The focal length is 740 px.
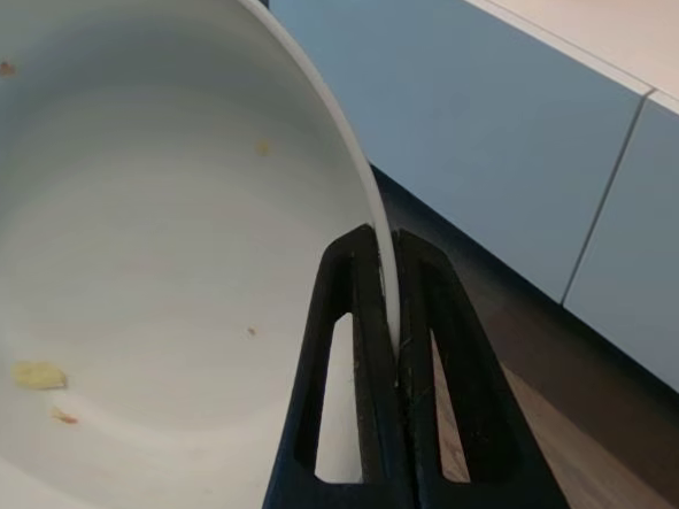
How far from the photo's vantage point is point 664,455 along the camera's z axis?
88.5 centimetres

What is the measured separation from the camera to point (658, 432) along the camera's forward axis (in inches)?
35.70

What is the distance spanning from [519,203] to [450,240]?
0.240m

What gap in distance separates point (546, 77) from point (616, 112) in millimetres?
82

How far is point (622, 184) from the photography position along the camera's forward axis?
74.7 cm

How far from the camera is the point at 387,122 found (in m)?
1.000

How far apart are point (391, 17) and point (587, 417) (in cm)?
54.1

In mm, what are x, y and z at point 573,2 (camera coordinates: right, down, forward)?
(245, -265, 796)

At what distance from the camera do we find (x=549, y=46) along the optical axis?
0.740 meters

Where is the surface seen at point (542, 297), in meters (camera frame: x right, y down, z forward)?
(0.280, 0.060, 1.042)

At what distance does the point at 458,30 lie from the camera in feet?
2.695

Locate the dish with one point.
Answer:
(23, 240)

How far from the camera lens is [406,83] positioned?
0.933 m

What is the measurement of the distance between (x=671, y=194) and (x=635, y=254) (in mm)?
86

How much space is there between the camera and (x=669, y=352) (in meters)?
0.799
